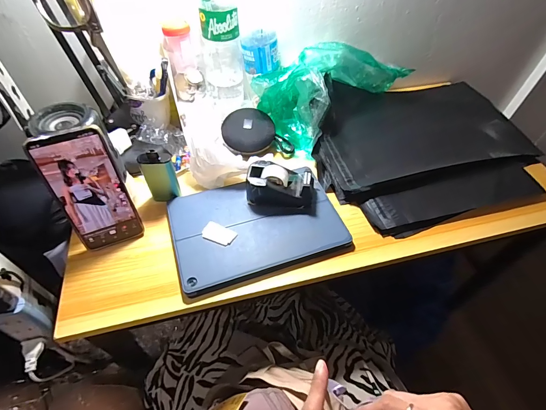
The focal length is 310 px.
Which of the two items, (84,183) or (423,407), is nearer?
(423,407)

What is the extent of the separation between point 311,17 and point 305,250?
1.307 feet

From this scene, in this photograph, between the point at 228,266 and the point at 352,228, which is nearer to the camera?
the point at 228,266

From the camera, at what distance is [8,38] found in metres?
0.445

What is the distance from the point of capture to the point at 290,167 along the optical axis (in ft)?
1.778

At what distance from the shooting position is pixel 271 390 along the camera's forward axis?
37.9cm

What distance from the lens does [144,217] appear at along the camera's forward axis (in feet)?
1.554

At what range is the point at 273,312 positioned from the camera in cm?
64.2

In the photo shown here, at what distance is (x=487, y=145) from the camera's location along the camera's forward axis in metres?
0.572

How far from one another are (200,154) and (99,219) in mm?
164

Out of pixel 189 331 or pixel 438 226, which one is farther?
pixel 189 331

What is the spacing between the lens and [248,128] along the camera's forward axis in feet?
1.747

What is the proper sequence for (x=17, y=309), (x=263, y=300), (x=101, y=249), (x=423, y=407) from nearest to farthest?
(x=423, y=407) < (x=17, y=309) < (x=101, y=249) < (x=263, y=300)

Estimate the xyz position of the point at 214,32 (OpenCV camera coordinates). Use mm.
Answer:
(-87, -256, 460)

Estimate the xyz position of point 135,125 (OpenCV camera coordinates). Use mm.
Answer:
(-230, -132, 515)

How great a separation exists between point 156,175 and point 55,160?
0.127 meters

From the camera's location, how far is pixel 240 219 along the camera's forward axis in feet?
1.488

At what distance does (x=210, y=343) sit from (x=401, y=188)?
1.328ft

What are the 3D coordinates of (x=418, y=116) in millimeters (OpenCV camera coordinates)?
(288, -176, 612)

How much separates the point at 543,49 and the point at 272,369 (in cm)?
87.9

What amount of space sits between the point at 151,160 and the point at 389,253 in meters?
0.363

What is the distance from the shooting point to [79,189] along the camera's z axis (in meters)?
0.376

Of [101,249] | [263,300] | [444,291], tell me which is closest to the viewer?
[101,249]
